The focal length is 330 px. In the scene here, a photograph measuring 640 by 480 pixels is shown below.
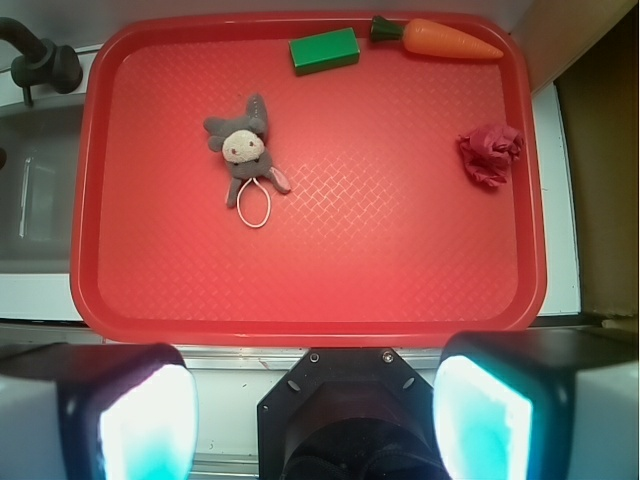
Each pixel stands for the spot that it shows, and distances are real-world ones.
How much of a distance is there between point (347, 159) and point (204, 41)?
184mm

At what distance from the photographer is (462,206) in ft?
0.970

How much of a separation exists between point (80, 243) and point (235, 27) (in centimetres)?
24.7

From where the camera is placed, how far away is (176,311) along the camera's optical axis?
29.1cm

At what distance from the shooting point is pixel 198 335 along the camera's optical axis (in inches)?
10.95

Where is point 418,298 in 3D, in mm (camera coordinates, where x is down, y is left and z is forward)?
(47, -101, 288)

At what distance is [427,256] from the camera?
11.49 inches

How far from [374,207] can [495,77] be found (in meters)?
0.179

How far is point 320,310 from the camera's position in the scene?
288 millimetres

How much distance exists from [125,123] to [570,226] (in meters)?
0.437

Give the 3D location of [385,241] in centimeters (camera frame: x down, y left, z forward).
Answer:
(-0.3, -7.2, 29.3)

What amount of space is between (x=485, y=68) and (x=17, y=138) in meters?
0.484

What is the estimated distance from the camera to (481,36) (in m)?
0.296

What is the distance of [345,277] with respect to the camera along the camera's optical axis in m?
0.291

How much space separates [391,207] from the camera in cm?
29.6

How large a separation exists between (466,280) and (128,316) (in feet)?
1.001

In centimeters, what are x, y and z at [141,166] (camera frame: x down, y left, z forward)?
(-7.3, 15.2, 30.4)

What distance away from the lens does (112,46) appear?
30.6 centimetres
